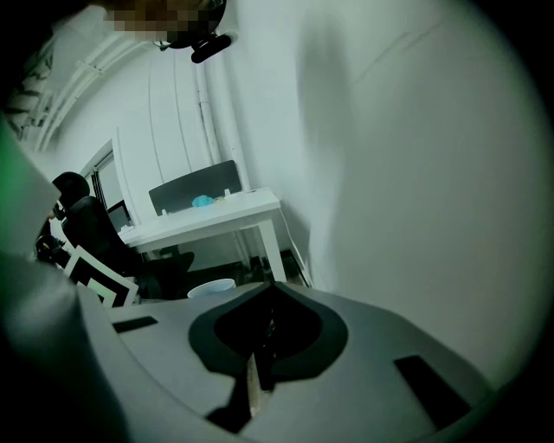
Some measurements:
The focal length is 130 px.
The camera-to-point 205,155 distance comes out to 0.868 m.
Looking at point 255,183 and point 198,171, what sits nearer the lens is point 198,171.
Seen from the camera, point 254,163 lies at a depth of 1.027 m.
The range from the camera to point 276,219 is 1.211 m.
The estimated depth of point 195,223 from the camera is 0.411 m.
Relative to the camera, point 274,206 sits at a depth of 0.429 m.
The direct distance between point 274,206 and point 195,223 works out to 0.283 m.
